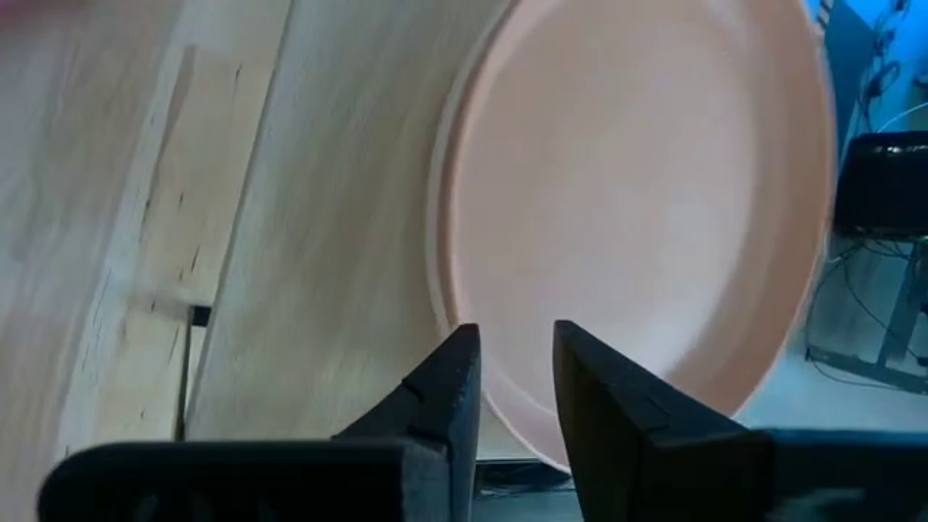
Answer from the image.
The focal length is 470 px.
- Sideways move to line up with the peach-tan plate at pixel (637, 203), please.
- For the peach-tan plate at pixel (637, 203): 5.4 centimeters to the right.
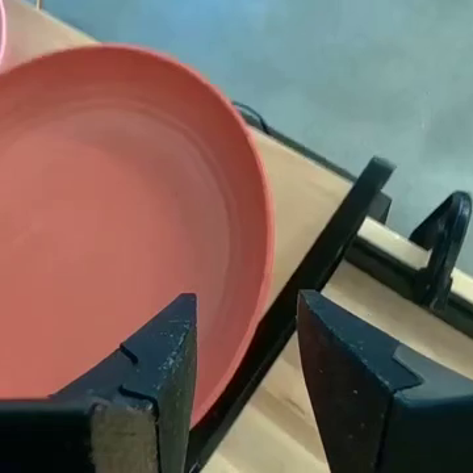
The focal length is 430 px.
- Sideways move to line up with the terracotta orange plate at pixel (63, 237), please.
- For the terracotta orange plate at pixel (63, 237): 8.1 centimeters to the left.
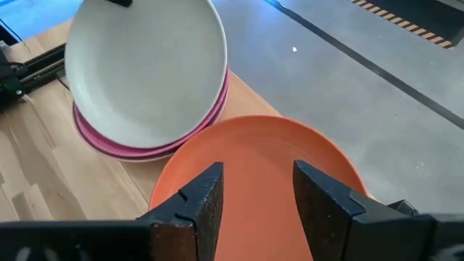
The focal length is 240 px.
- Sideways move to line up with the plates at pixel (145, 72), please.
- For the plates at pixel (145, 72): 13.1 centimeters to the left.
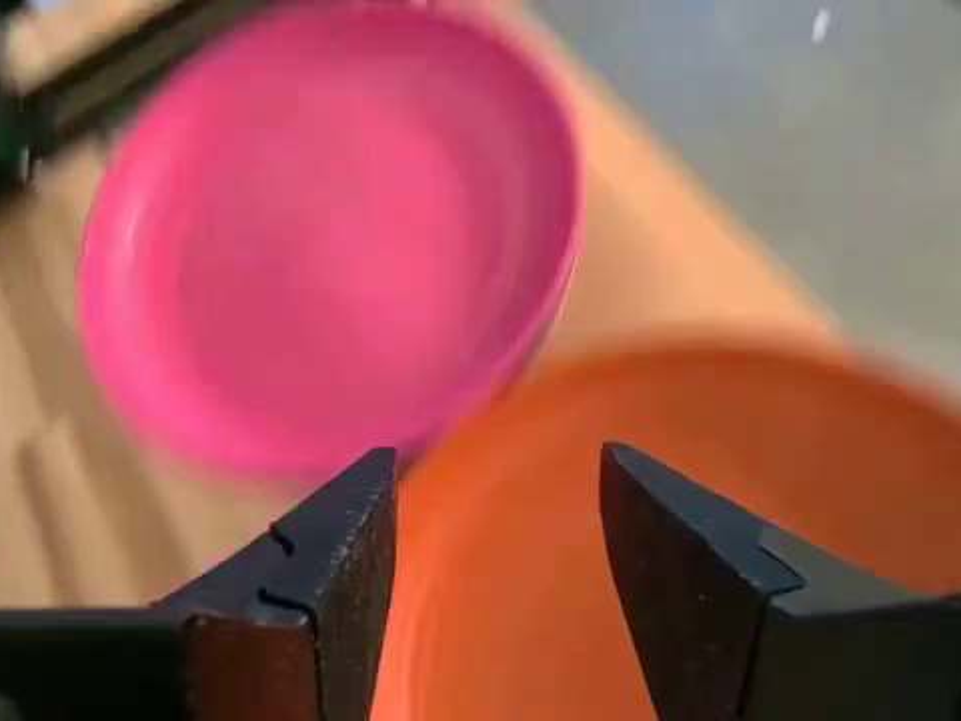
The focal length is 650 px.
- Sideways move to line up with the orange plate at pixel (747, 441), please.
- For the orange plate at pixel (747, 441): 7.8 centimeters to the right.
